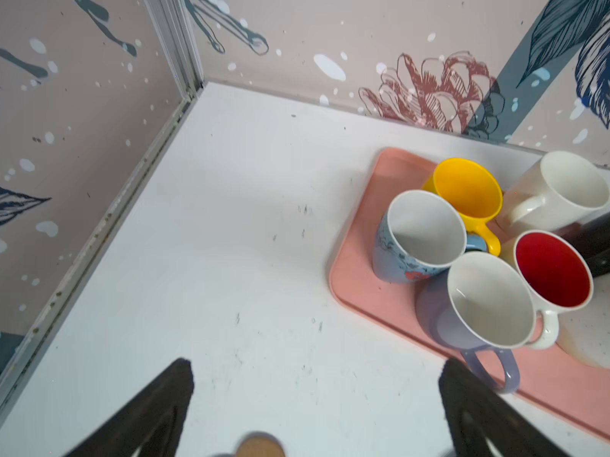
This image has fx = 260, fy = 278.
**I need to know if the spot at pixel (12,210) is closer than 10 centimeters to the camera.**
no

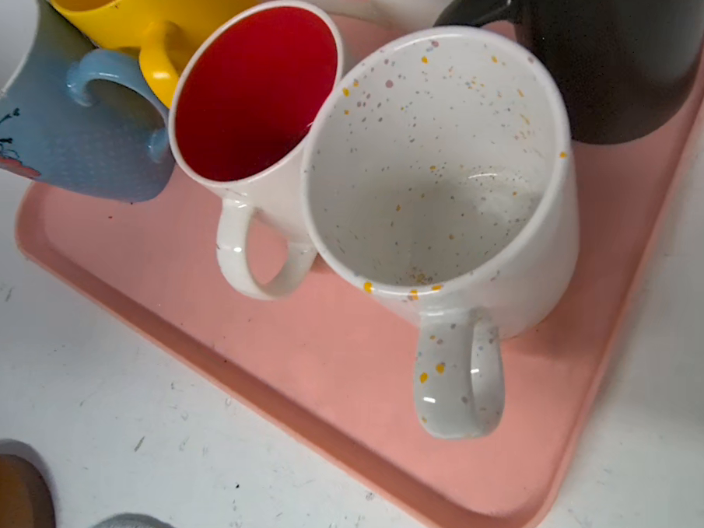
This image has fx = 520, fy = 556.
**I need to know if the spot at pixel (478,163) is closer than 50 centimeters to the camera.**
yes

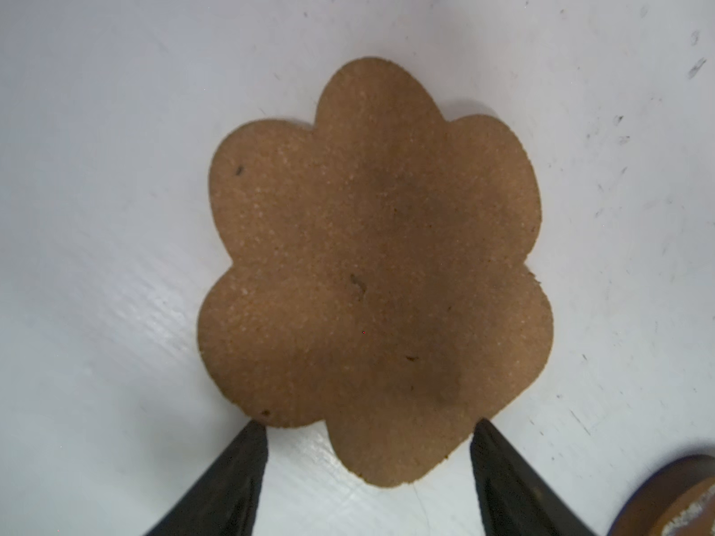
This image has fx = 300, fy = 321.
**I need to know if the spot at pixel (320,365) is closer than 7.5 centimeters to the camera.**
no

